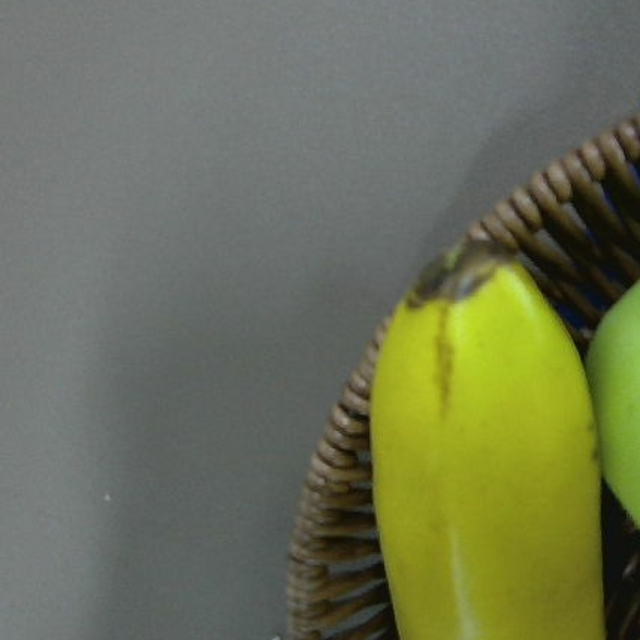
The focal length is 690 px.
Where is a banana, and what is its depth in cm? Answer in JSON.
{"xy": [480, 408], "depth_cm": 10.0}
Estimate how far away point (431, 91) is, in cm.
16.1
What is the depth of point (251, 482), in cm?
19.2
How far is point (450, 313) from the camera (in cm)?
9.9
